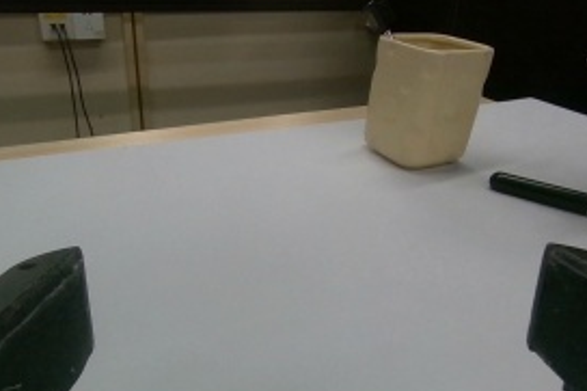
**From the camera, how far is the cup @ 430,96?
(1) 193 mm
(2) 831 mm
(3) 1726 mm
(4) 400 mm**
4

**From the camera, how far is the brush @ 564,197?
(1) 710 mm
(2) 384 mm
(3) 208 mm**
2

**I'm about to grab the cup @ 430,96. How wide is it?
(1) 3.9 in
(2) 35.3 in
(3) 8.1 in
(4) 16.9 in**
1

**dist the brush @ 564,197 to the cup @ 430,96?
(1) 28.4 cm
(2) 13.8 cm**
2

